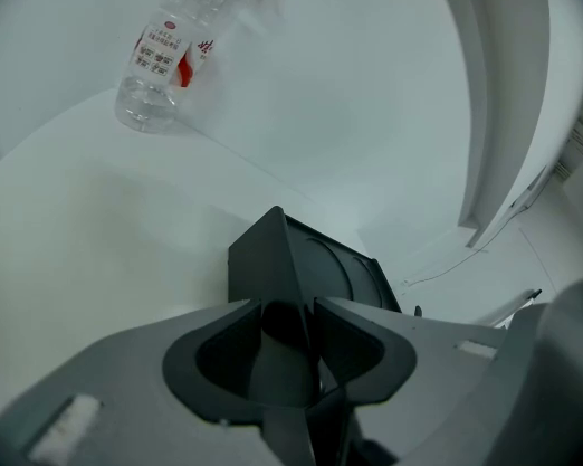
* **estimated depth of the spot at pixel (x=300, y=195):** 419 millimeters
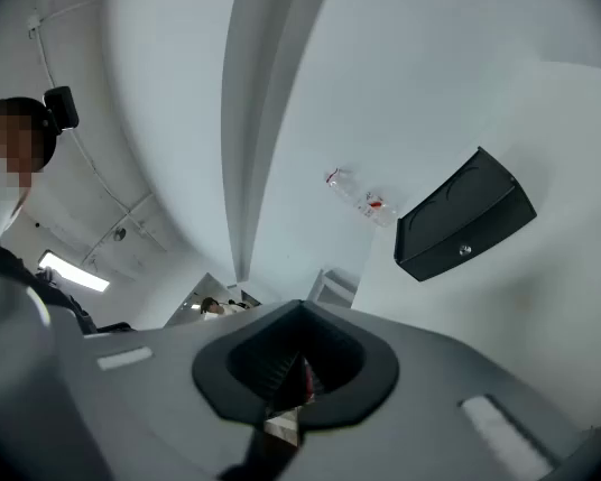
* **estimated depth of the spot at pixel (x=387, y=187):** 552 millimeters
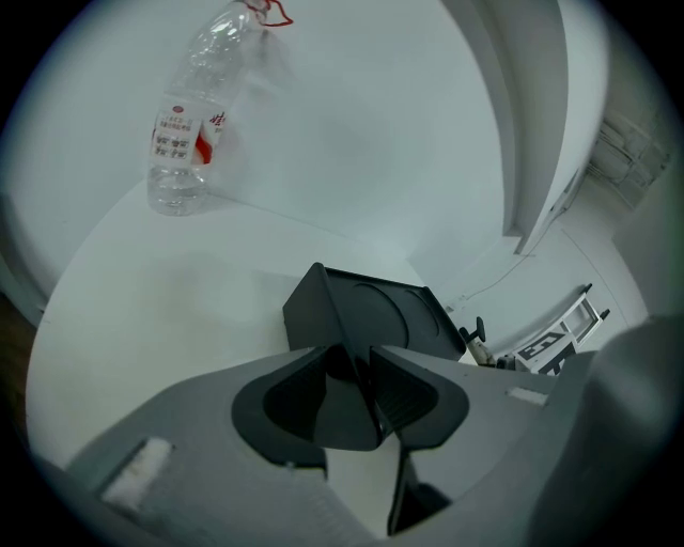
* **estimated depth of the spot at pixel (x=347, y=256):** 355 millimeters
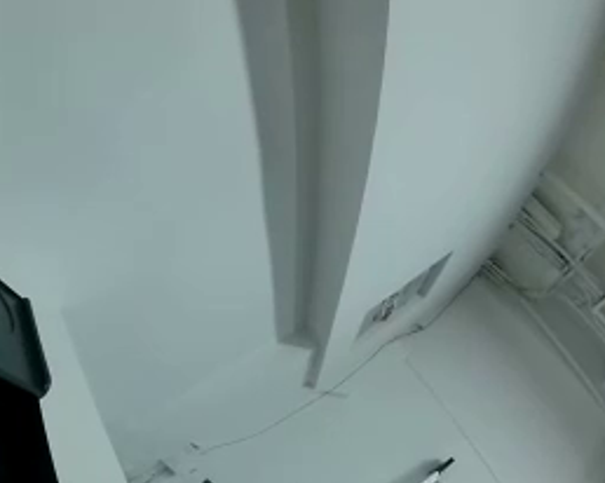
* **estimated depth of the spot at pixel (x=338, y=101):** 715 millimeters
